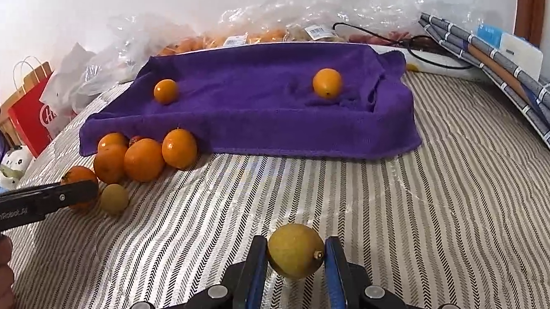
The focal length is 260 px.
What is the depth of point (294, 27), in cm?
40.8
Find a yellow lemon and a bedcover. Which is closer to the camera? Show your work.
Yellow lemon: pixel (294, 256), depth ~ 10.0 cm
Bedcover: pixel (456, 228), depth ~ 14.4 cm
Comparison: 10.0 < 14.4
Closer: yellow lemon
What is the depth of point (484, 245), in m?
0.132
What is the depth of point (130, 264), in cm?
13.8
